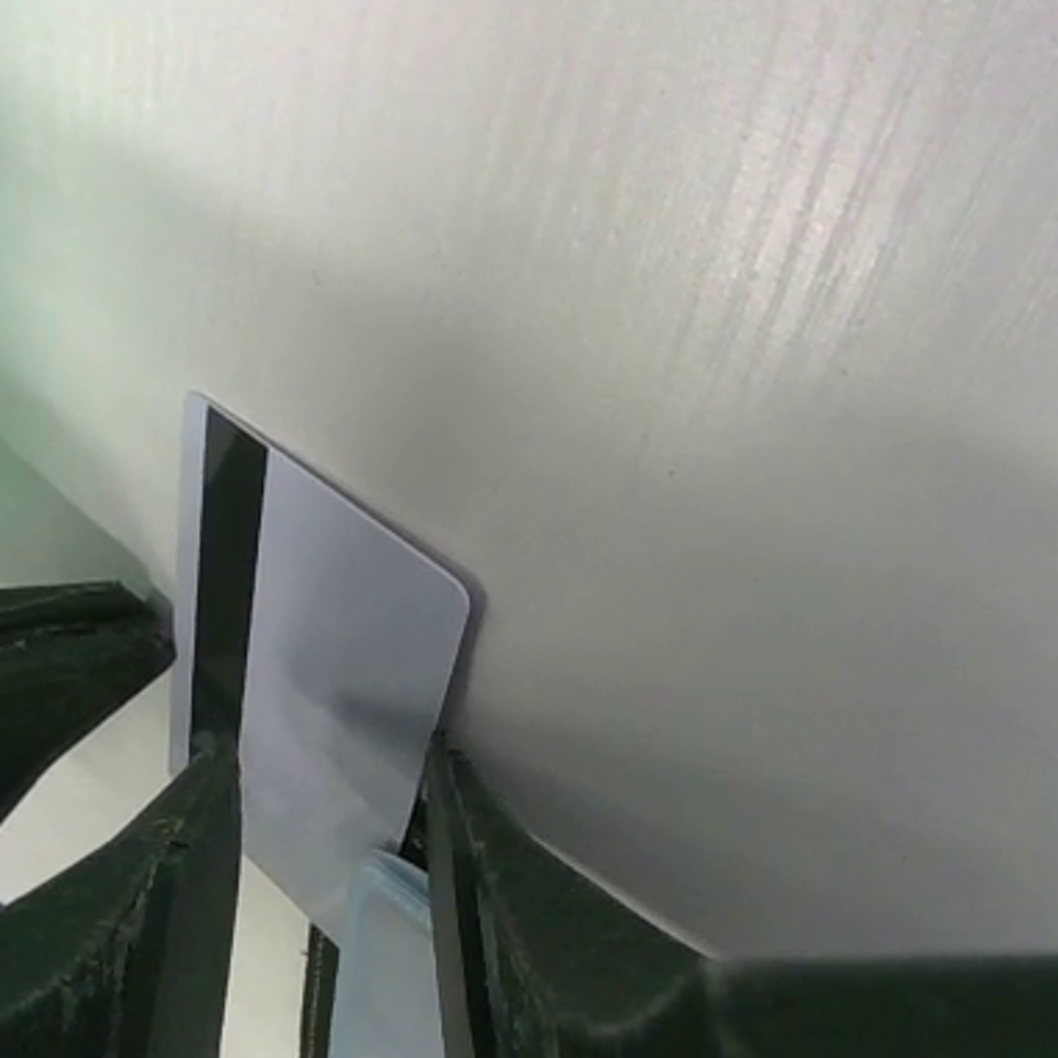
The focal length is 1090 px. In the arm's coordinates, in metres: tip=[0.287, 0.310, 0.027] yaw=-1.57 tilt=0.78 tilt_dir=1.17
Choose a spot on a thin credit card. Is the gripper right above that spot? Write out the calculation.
Thin credit card: at (323, 631)
Going straight down, the gripper lands at: (390, 727)
Gap right in the picture ≈ -0.012 m
Gap up in the picture ≈ 0.011 m
Picture right, in the arm's axes = (cos(yaw), sin(yaw)) = (cos(-1.57), sin(-1.57)) = (0.001, -1.000)
Picture up, in the arm's axes = (-sin(yaw), cos(yaw)) = (1.000, 0.001)
Move = gap right × picture right + gap up × picture up = -0.012 × (0.001, -1.000) + 0.011 × (1.000, 0.001) = (0.011, 0.012) m
Target = tip + move = (0.287, 0.310) + (0.011, 0.012) = (0.298, 0.322) m
Distance to move = √(0.011² + 0.012²) = 0.016 m
Lined up (within 0.02 m)? 0.016 < 0.02, so yes
